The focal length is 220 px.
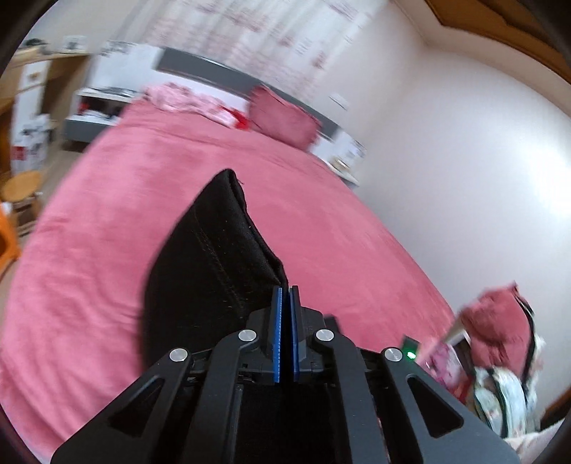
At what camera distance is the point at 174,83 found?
1179 millimetres

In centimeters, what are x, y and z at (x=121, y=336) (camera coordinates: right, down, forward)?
(-22.4, 13.3, 21.8)

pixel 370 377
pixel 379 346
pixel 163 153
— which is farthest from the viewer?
pixel 163 153

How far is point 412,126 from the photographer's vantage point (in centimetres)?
181.5

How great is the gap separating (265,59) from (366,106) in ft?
4.067

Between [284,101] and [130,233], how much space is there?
169.2 centimetres

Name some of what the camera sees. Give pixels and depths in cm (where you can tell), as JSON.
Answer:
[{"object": "bed", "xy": [107, 214], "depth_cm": 33.8}, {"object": "pants", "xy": [214, 257]}]

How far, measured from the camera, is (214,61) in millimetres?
1205

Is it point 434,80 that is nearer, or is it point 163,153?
point 163,153

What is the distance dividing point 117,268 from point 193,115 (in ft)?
3.968

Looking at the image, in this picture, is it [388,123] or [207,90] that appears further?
[388,123]

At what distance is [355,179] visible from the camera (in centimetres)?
233.6

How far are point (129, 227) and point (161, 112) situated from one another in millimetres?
932

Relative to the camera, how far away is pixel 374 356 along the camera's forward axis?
0.070m

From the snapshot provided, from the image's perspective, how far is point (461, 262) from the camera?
1376mm

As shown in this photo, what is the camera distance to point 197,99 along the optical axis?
1.173m

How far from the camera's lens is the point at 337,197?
125.9 cm

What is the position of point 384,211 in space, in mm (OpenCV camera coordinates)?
(981, -271, 2027)
